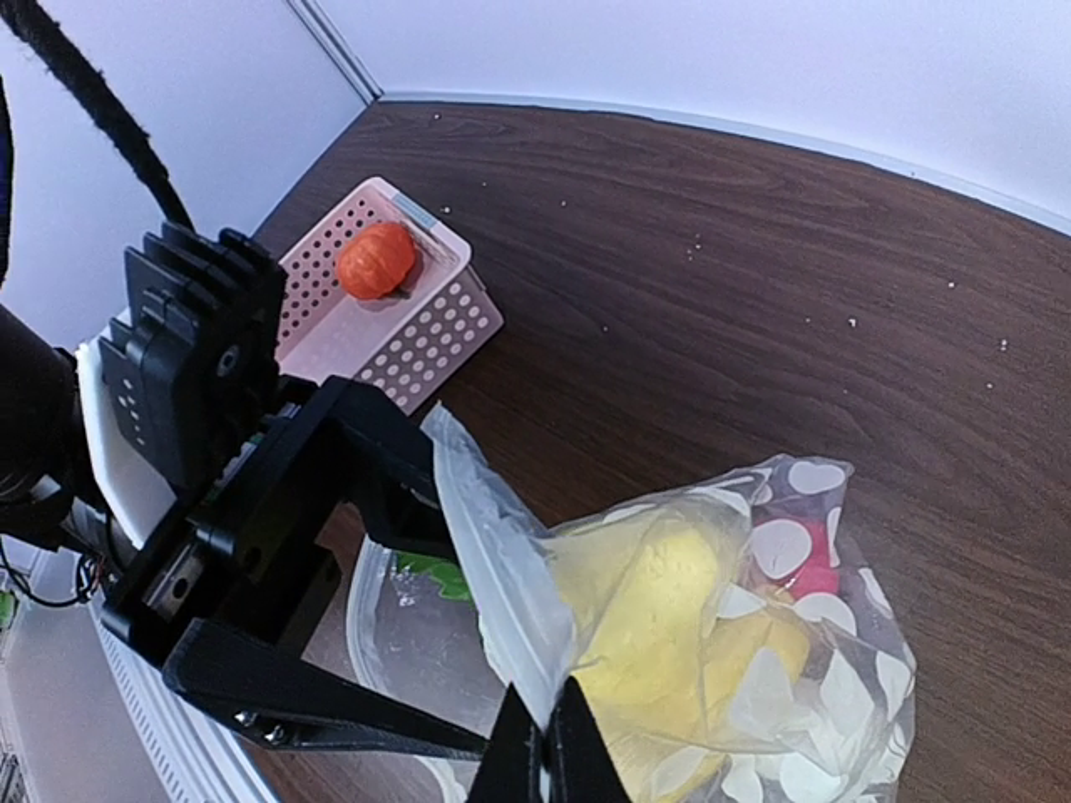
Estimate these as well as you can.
Query: how wide would u say the orange pumpkin toy is
[centimetres] Format: JSON
Result: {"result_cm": 8.0}
